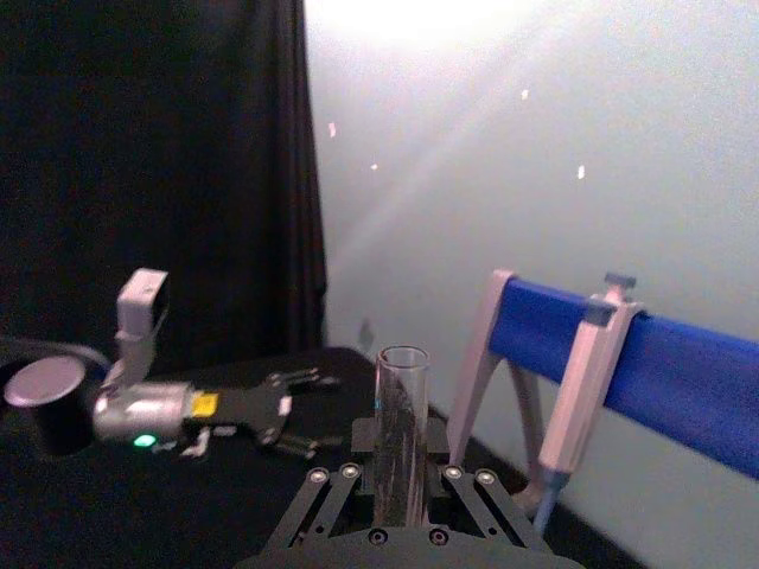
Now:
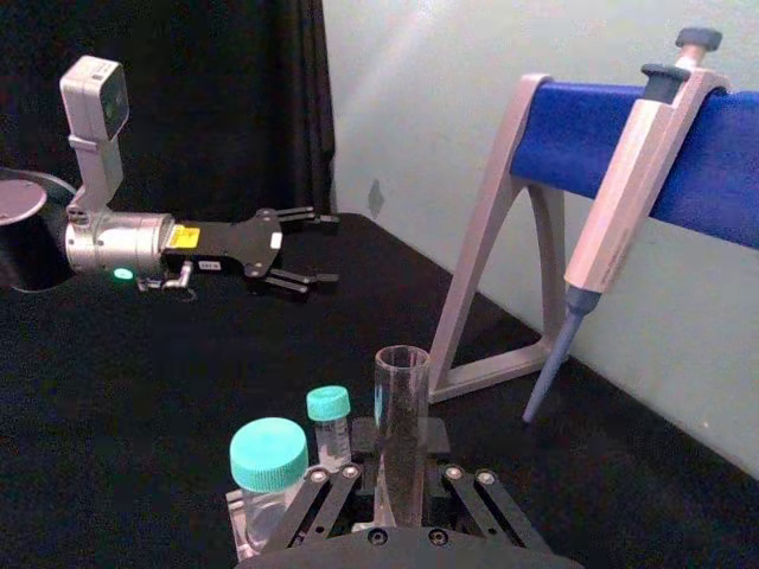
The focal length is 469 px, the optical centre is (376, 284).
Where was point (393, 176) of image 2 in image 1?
[382, 317]
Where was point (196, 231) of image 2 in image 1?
[213, 398]
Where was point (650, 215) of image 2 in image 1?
[604, 405]
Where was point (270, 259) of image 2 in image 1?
[280, 424]
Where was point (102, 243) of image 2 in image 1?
[130, 414]
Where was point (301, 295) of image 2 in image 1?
[307, 460]
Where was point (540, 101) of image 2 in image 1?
[509, 294]
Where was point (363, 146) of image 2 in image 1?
[354, 287]
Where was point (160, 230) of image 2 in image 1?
[183, 400]
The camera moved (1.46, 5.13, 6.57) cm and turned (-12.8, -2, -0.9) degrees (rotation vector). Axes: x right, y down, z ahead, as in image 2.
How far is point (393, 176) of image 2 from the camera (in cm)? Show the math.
In image 1: (382, 317)
Lens distortion: small
Corrected for the turn = (382, 317) rotated by (12.8, 2, 0.9) degrees = (399, 212)
Shift in y = 212 - 176 = 36 px
Pixels from centre = 212 - 284 = -72 px
Depth = (focal length * move down - pixels from centre * move ahead) / shift = (469 * 5.13 - (-72) * 6.57) / 36 = (2405.97 - (-473.04)) / 36 = 2879.01 / 36 = 80.0 cm
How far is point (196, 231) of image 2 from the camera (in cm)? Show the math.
In image 1: (213, 398)
Lens distortion: small
Corrected for the turn = (213, 398) rotated by (12.8, 2, 0.9) degrees = (234, 288)
Shift in y = 288 - 231 = 57 px
Pixels from centre = 288 - 284 = 4 px
Depth = (focal length * move down - pixels from centre * move ahead) / shift = (469 * 5.13 - 4 * 6.57) / 57 = (2405.97 - 26.28) / 57 = 2379.69 / 57 = 41.7 cm
